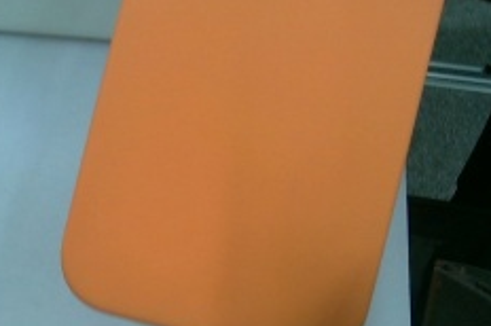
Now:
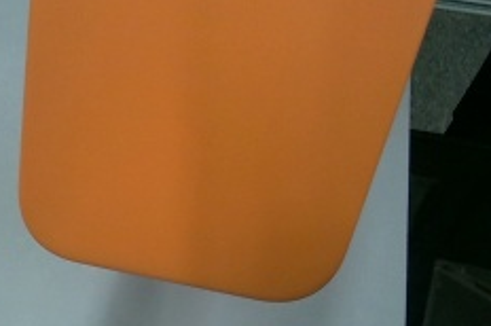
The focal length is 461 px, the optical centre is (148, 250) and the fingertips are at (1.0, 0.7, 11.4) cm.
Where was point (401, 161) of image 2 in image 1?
[400, 222]
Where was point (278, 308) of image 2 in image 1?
out of view
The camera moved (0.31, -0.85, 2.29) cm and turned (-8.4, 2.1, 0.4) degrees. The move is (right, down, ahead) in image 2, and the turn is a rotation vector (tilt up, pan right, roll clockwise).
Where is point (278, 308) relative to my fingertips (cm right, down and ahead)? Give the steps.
Same point in image 1: out of view, so can't triangulate
Estimated depth ≈ 16.8 cm
Right of the camera = (x - centre x) × depth / focal length = (278 - 148) × 16.8 / 461 = 4.7 cm
Down from the camera = (y - centre y) × depth / focal length = (308 - 250) × 16.8 / 461 = 2.1 cm
Offset = (right, down, depth) - fingertips = (4.7, 2.1, 16.8) - (1.0, 0.7, 11.4) = (3.7, 1.4, 5.4) cm
Between the fingers? no
